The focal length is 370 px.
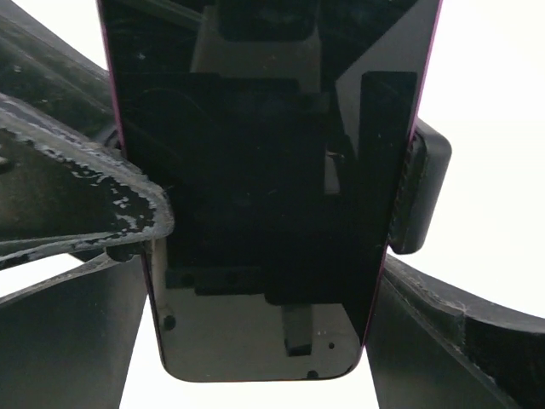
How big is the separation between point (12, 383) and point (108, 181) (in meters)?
0.041

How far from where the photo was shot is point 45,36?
89mm

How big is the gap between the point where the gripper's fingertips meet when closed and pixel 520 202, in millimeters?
283

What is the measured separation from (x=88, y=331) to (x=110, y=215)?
3.6cm

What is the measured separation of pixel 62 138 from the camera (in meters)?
0.070

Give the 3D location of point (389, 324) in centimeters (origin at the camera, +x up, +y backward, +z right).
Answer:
(-3.5, -10.8, 3.4)

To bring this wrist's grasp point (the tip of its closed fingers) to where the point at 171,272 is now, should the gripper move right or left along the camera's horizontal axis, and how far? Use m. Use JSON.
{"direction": "left", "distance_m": 0.017}

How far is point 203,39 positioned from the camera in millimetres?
71

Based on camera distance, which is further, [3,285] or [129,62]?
[3,285]

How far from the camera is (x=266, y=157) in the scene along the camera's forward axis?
0.085m

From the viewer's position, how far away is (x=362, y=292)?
10.6 cm

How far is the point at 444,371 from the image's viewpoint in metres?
0.078

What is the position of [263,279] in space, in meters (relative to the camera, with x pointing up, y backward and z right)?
(-0.020, -0.101, -0.003)

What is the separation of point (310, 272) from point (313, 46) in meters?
0.057

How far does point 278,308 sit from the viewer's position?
106 mm

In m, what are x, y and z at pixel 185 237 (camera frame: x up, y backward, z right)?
(-0.008, -0.092, -0.022)

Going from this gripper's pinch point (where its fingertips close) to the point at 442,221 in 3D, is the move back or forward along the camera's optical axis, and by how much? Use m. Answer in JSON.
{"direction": "forward", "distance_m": 0.171}

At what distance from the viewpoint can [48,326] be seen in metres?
0.075

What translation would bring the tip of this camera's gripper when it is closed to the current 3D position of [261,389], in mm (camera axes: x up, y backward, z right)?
(-134, -151, 0)

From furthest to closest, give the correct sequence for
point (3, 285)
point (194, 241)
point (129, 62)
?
1. point (3, 285)
2. point (194, 241)
3. point (129, 62)

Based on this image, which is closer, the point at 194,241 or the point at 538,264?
the point at 194,241

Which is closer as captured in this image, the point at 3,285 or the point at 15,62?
the point at 15,62

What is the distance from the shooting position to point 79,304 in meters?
0.088

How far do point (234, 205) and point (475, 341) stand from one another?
0.185ft

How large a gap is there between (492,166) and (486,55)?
0.340 ft

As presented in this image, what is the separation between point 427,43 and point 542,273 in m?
0.322

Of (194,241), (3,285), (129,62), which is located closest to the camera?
(129,62)
